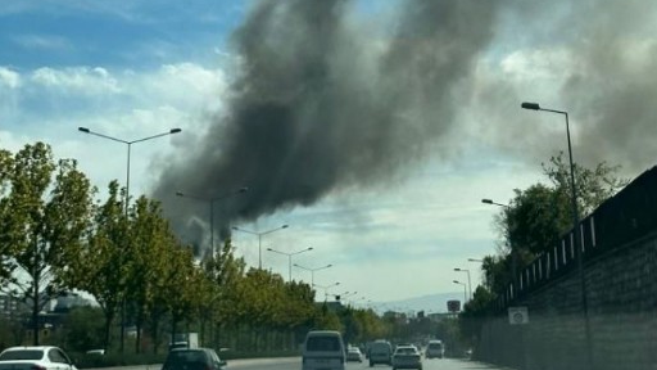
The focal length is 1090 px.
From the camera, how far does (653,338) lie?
32104 millimetres

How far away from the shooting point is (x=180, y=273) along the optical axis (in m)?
73.9

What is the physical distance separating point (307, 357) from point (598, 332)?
39.1ft

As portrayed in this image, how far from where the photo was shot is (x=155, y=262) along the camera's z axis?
66.0 metres

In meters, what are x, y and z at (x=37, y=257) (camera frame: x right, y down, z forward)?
(-13.66, 3.41, 51.00)

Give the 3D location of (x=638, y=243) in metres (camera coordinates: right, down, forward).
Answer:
(9.44, 1.78, 33.18)

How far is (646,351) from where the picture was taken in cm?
3354

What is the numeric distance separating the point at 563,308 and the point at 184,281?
30.9 metres

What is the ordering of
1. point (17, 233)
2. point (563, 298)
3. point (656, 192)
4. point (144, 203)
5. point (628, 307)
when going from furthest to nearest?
point (144, 203)
point (563, 298)
point (17, 233)
point (628, 307)
point (656, 192)

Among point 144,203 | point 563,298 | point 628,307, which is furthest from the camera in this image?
point 144,203

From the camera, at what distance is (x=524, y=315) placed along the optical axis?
5488 centimetres

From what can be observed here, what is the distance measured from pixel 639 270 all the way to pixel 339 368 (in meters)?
15.3

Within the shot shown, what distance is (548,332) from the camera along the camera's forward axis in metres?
59.1

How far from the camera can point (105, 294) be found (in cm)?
6056

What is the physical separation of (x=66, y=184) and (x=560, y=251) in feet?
80.5

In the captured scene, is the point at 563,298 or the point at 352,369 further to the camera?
the point at 352,369

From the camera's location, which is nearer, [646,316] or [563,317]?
[646,316]

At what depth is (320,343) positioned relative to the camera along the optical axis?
46100mm

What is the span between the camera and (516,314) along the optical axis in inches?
2168

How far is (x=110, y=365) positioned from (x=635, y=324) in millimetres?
29348

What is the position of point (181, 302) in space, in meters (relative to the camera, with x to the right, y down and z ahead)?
(-10.15, 8.11, 74.98)

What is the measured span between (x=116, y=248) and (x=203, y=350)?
26.9m

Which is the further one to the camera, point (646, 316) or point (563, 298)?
point (563, 298)
